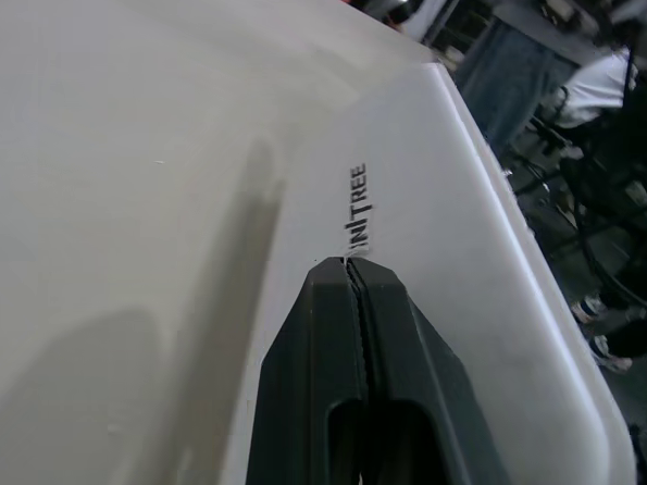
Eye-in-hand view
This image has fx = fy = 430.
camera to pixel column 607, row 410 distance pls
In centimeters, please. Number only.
7.3
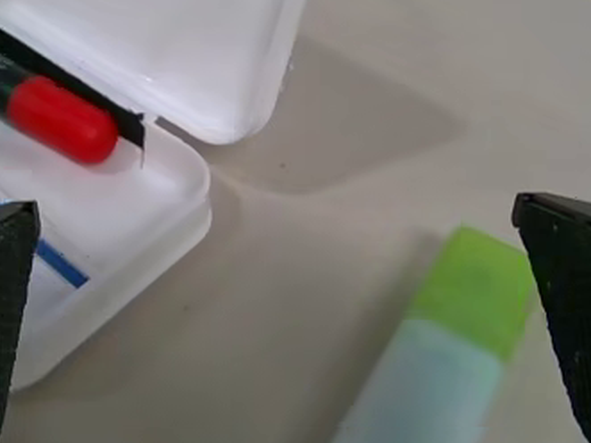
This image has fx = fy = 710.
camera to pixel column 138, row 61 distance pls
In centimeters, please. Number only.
20.7
